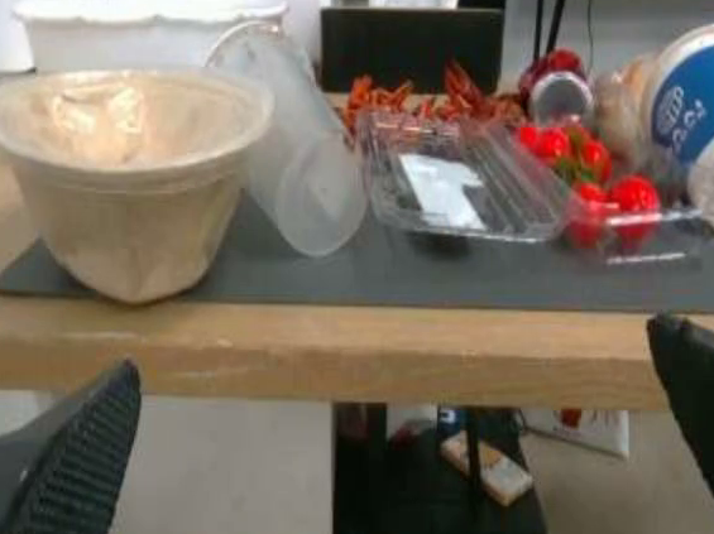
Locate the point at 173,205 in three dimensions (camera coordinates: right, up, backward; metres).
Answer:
(-0.075, 0.019, -0.252)

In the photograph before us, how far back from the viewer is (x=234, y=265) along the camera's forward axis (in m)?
0.333

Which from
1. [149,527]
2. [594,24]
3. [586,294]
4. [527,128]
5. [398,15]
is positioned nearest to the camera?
[586,294]

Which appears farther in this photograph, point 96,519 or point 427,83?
point 427,83

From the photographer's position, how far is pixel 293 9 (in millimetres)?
827

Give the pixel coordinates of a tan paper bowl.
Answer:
(124, 167)

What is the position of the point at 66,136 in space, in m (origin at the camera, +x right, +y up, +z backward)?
(-0.174, 0.058, -0.364)

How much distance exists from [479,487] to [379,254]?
965 millimetres

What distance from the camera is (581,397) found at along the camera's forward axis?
270 mm

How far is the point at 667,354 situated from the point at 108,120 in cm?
35.1

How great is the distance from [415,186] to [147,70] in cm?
18.2

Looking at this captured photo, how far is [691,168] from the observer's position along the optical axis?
38.6 cm

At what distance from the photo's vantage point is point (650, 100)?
0.452 metres

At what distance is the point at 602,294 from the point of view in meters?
0.311

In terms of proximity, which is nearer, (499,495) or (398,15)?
(398,15)

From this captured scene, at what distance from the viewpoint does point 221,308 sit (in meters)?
0.294

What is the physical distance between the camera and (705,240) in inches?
13.73
